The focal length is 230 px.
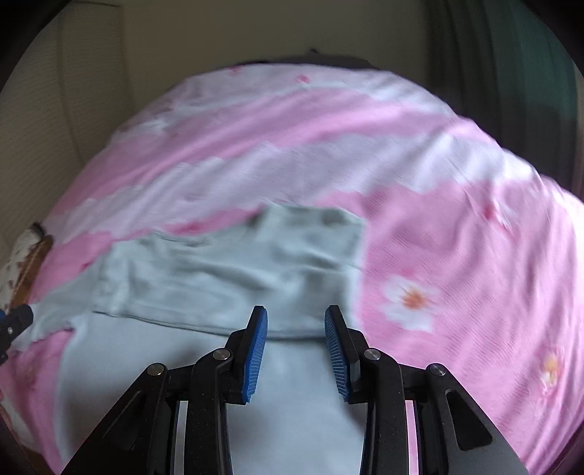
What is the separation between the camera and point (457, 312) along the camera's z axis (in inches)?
6.06

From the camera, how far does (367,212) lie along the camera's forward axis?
242mm

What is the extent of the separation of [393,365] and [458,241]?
19.7 cm

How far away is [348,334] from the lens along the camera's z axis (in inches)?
3.64

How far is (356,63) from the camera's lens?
1.324m

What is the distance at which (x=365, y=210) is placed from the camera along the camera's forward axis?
24.4 cm

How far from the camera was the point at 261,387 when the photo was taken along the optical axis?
13.4 cm

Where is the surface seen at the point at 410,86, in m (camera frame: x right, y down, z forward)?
(0.400, -0.571, 0.549)

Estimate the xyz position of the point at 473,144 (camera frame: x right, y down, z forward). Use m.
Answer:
(0.331, -0.197, 0.282)

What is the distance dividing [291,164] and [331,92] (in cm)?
30.0

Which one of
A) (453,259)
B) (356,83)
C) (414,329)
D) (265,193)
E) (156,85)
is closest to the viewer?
(414,329)

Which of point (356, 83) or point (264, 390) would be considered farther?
point (356, 83)

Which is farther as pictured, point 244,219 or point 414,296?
point 244,219

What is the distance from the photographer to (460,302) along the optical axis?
0.159 metres

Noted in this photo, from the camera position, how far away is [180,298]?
18.8 cm

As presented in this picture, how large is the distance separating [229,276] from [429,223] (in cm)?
22.1

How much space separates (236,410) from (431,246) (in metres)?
0.230
